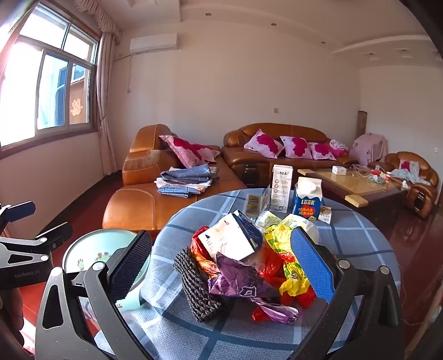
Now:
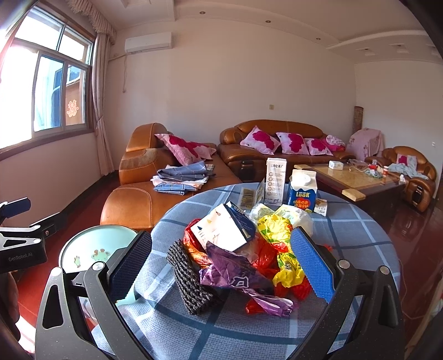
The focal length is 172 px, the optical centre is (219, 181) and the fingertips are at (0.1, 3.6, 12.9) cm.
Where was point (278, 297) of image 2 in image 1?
[283, 305]
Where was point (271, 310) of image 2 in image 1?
[277, 317]
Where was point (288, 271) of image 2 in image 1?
[294, 281]
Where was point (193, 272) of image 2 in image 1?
[201, 280]
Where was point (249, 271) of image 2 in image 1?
[257, 281]
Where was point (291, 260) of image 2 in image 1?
[297, 269]
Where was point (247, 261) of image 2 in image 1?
[254, 270]
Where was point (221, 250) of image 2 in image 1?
[230, 260]
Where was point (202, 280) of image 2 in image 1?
[211, 289]
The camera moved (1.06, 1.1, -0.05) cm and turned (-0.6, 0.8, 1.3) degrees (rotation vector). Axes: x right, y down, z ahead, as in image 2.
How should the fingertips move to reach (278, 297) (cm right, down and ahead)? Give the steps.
In image 1: (283, 305)
Lens distortion: too large to triangulate
Depth ≈ 16.3 cm
Right of the camera ≈ 7.1 cm
Down from the camera ≈ 13.9 cm
Offset = (right, down, depth) - fingertips = (7.1, 13.9, 16.3) - (0.1, 3.6, 12.9) = (7.0, 10.3, 3.4) cm
Would the fingertips close on that exact spot? no
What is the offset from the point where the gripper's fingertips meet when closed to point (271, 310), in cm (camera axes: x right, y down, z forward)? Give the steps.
In image 1: (277, 317)
Lens distortion: too large to triangulate
Depth ≈ 15.4 cm
Right of the camera ≈ 6.3 cm
Down from the camera ≈ 15.3 cm
Offset = (right, down, depth) - fingertips = (6.3, 15.3, 15.4) - (0.1, 3.6, 12.9) = (6.2, 11.7, 2.5) cm
Would the fingertips close on that exact spot? no
